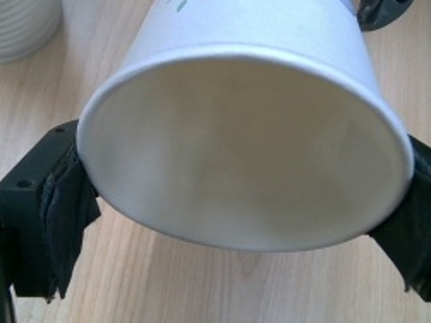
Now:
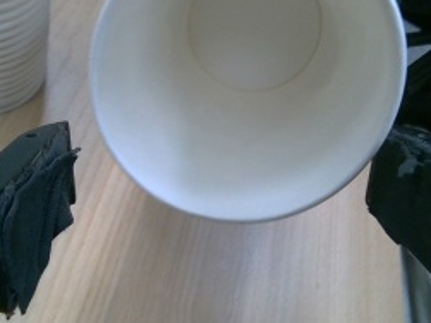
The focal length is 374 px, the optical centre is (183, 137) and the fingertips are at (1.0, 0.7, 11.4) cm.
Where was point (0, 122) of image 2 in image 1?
[26, 66]
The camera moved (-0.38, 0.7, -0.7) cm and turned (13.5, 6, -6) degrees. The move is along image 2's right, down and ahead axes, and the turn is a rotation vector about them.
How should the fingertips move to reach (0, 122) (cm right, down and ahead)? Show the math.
Same point in image 1: (26, 66)
Lens distortion: small
Without the rotation = (26, 66) rotated by (-13.5, -6, 6) degrees = (-14, 135)
Parallax in x = -14 - 0 = -14 px
Pixels from centre = -14 - 183 = -197 px
Depth = (focal length · move right - pixels from centre · move ahead) / parallax = (374 · (-0.38) - (-197) · (-0.7)) / (-14) = (-142.12 - 137.9) / (-14) = -280.02 / (-14) = 20.0 cm
Right of the camera = (x - centre x) · depth / focal length = (0 - 183) · 20.0 / 374 = -9.8 cm
Down from the camera = (y - centre y) · depth / focal length = (122 - 137) · 20.0 / 374 = -0.8 cm
From the fingertips = (right, down, depth) - fingertips = (-9.8, -0.8, 20.0) - (1.0, 0.7, 11.4) = (-10.8, -1.5, 8.6) cm
Between the fingers? no
